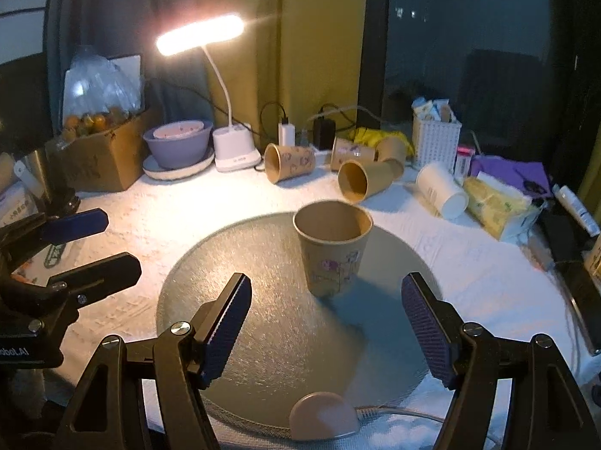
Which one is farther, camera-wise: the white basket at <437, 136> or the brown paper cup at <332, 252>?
white basket
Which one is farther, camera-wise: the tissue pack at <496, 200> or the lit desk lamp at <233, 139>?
lit desk lamp
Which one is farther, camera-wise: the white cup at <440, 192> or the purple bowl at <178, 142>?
purple bowl
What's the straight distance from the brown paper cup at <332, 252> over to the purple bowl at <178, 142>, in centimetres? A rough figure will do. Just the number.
42
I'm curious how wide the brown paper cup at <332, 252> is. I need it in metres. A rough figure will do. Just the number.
0.06
